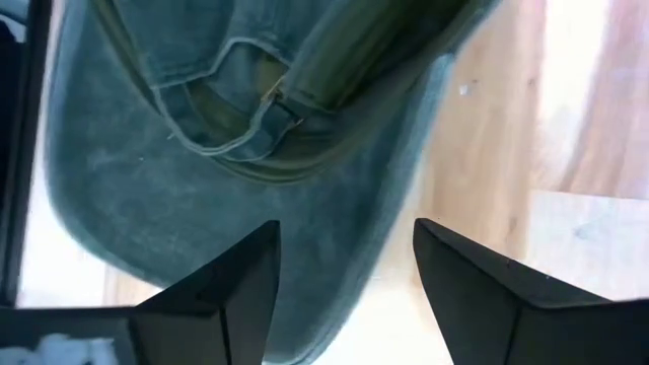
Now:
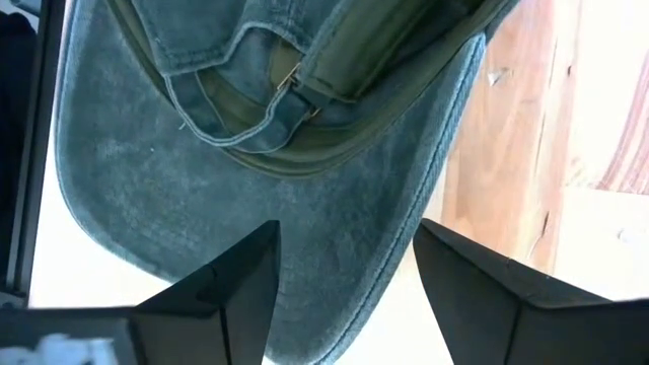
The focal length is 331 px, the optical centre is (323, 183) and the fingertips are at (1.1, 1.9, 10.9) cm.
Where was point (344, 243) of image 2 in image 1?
[326, 246]
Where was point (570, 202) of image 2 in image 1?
[535, 203]
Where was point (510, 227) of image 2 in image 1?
[482, 227]
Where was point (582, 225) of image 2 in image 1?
[547, 225]
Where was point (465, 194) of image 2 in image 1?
[441, 196]
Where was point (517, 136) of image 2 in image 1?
[487, 142]
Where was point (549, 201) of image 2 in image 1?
[516, 202]
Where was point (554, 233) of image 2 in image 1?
[522, 233]
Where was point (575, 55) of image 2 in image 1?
[537, 68]
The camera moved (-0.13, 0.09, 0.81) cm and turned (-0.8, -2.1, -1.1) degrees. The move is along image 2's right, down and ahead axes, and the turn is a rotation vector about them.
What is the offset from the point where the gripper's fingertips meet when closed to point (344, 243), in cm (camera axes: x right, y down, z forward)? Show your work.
Same point in image 1: (326, 246)
Lens distortion: small
Without the rotation = (326, 246) rotated by (0.8, 2.1, 1.1) degrees = (337, 241)
Disparity in x = 337 − 344 = -7 px, too small to triangulate
Depth ≈ 12.6 cm
Right of the camera = (x − centre x) × depth ÷ focal length = (344 − 323) × 12.6 ÷ 331 = 0.8 cm
Down from the camera = (y − centre y) × depth ÷ focal length = (243 − 183) × 12.6 ÷ 331 = 2.3 cm
Offset = (right, down, depth) − fingertips = (0.8, 2.3, 12.6) − (1.1, 1.9, 10.9) = (-0.3, 0.4, 1.7) cm
Is that point where the fingertips would close? maybe
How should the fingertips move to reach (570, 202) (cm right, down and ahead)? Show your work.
Same point in image 1: (535, 203)
Lens distortion: small
Without the rotation = (535, 203) rotated by (0.8, 2.1, 1.1) degrees = (552, 203)
Disparity in x = 552 − 570 = -18 px
Pixels from centre = 552 − 323 = 229 px
Depth = (focal length × move right − pixels from centre × move ahead) ÷ disparity = (331 × (-0.13) − 229 × 0.81) ÷ (-18) = (-43.03 − 185.49) ÷ (-18) = -228.52 ÷ (-18) = 12.7 cm
Right of the camera = (x − centre x) × depth ÷ focal length = (570 − 323) × 12.7 ÷ 331 = 9.5 cm
Down from the camera = (y − centre y) × depth ÷ focal length = (202 − 183) × 12.7 ÷ 331 = 0.7 cm
Offset = (right, down, depth) − fingertips = (9.5, 0.7, 12.7) − (1.1, 1.9, 10.9) = (8.4, -1.2, 1.8) cm
Is that point where the fingertips would close? no
